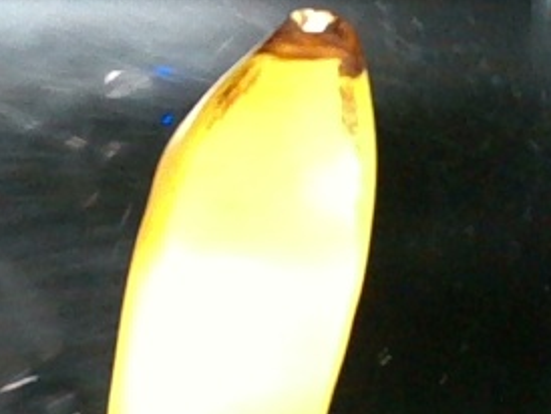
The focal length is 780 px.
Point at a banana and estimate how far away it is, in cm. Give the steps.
Position in the image: (246, 270)
Edge pixels: (117, 344), (333, 391)
Size in the image = √((333 − 117)² + (391 − 344)²) = 221 px
Physical size ≈ 3.1 cm
Distance = focal length × physical size / size in the image = 780 × 3.1 / 221 = 10.9 cm
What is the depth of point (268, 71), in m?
0.104
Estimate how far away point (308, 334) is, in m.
0.106
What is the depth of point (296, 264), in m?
0.105
